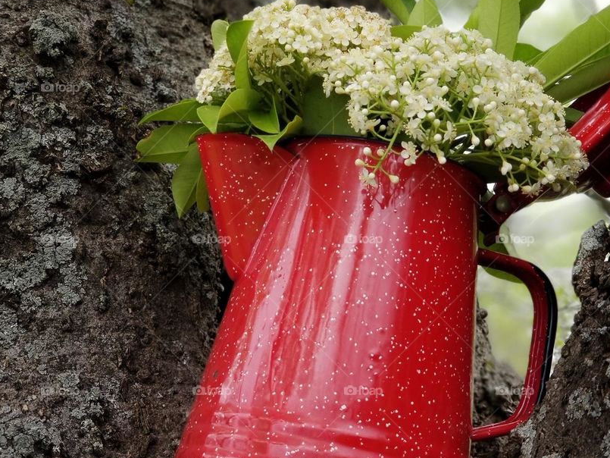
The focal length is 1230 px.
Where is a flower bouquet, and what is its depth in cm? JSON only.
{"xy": [409, 76], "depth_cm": 54.1}
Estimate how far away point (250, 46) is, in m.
0.558
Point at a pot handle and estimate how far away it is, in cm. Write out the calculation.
Pixel: (538, 339)
Endpoints: (517, 426), (530, 263)
Size in the image = √((530 - 517)² + (426 - 263)²) = 164 px
Actual size ≈ 7.6 cm
Distance from the camera = focal length · actual size / size in the image = 1230 · 7.6 / 164 = 57.0 cm
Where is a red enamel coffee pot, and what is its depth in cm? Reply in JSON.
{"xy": [361, 334], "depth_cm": 52.9}
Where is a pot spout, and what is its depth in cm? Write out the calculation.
Pixel: (240, 191)
Endpoints: (236, 278), (242, 135)
Size in the image = √((242 - 236)² + (278 - 135)²) = 143 px
Actual size ≈ 6.7 cm
Distance from the camera = focal length · actual size / size in the image = 1230 · 6.7 / 143 = 57.6 cm
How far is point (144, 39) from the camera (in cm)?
68.1
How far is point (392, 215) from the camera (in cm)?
55.0
